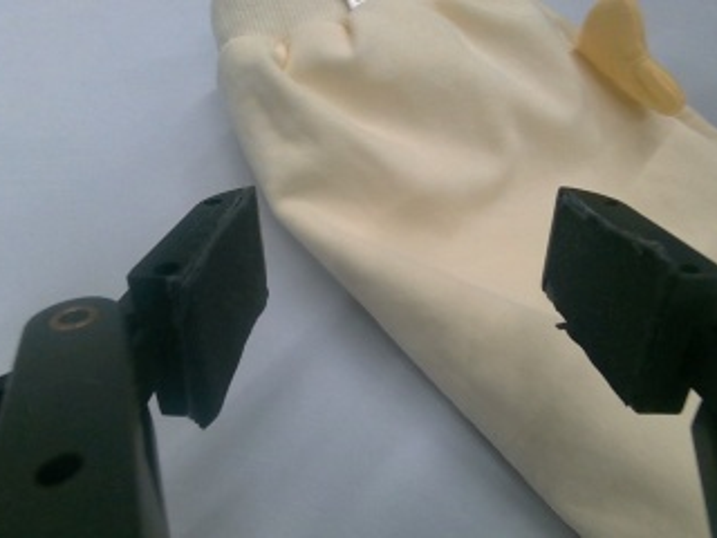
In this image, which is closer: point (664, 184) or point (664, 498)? point (664, 498)
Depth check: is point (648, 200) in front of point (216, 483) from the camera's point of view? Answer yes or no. no
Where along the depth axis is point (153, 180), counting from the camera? 172 millimeters
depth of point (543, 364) 140 millimeters
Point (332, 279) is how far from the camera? 164 millimeters
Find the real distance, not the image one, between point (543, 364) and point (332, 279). 71 millimeters
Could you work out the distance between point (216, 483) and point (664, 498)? 124 millimeters
